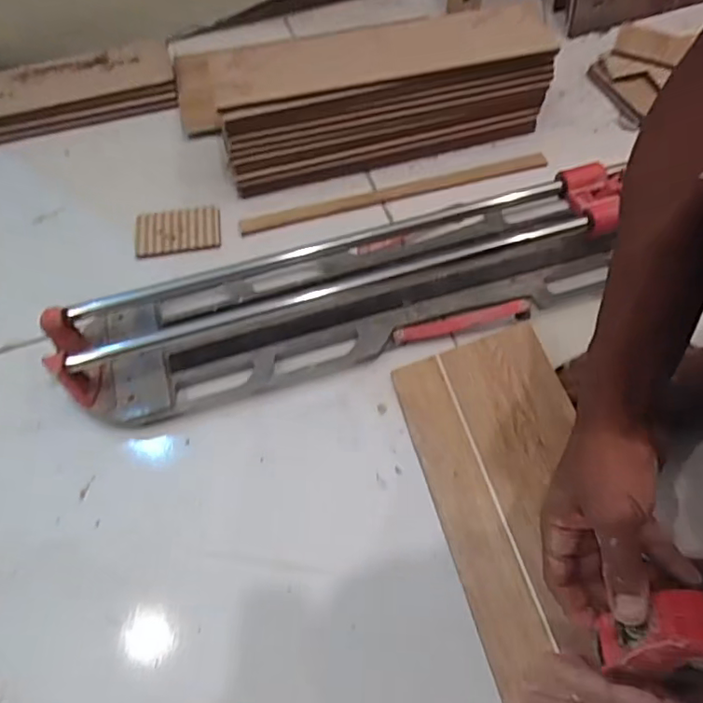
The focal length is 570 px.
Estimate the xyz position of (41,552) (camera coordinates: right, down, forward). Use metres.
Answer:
(-0.280, 0.181, 0.514)

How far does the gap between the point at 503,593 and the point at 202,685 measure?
254mm

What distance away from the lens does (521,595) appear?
46.6cm

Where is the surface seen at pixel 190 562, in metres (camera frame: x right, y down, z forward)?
(-0.142, 0.187, 0.504)

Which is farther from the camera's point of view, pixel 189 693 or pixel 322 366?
pixel 322 366

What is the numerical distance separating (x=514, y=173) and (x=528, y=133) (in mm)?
66

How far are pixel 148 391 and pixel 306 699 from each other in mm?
307

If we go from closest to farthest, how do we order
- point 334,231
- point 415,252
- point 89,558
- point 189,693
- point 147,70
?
point 189,693 < point 89,558 < point 415,252 < point 334,231 < point 147,70

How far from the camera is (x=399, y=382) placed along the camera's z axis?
57.5 cm

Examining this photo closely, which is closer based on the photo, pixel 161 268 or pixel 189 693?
pixel 189 693

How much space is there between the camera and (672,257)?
360mm

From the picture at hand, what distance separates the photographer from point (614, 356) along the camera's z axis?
37.1cm

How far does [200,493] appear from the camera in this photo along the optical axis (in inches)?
21.07

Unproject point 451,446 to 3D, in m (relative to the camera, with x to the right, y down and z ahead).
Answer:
(0.094, 0.089, 0.535)

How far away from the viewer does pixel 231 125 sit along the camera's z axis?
630 millimetres

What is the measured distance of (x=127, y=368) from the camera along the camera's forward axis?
56.5 centimetres

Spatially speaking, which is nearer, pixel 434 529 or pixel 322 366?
pixel 434 529

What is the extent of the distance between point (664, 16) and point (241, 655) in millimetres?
1042

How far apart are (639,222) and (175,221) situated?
521mm

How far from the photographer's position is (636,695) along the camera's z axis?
0.324 m

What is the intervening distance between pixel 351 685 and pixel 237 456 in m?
0.221

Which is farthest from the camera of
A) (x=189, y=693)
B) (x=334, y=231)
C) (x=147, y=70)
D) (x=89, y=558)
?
(x=147, y=70)

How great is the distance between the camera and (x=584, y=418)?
0.369 m
